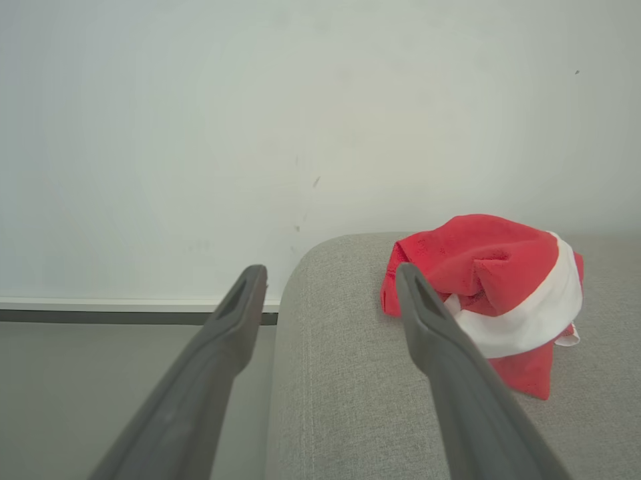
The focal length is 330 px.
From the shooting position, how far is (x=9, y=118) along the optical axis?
0.500 metres

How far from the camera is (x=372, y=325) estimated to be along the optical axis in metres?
0.292

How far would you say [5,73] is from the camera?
469 millimetres

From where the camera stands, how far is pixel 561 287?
0.177 metres

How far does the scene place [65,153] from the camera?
20.78 inches

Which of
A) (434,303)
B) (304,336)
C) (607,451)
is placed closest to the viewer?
(434,303)

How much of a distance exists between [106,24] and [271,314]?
1.751ft

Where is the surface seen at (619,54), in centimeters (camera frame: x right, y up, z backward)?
(42.9, 27.0, -42.8)

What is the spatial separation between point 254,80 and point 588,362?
1.669ft

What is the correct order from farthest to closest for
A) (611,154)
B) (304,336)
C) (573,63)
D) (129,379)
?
(129,379) > (611,154) > (573,63) > (304,336)

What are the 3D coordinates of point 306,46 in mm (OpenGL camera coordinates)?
(-19, 260, -448)

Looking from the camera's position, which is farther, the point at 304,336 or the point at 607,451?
the point at 304,336

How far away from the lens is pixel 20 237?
2.002 ft

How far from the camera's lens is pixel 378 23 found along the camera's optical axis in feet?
1.409

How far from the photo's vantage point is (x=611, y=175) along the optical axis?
0.522m

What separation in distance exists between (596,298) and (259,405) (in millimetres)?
538

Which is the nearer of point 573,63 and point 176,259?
point 573,63

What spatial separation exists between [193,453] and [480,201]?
0.599 m

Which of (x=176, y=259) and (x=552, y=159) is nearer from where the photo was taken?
(x=552, y=159)

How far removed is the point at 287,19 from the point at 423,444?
496mm

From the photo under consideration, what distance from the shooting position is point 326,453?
0.214 metres

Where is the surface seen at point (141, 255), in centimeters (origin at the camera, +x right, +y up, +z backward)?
(-34.1, -3.1, -62.9)

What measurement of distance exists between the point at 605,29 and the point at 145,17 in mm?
617
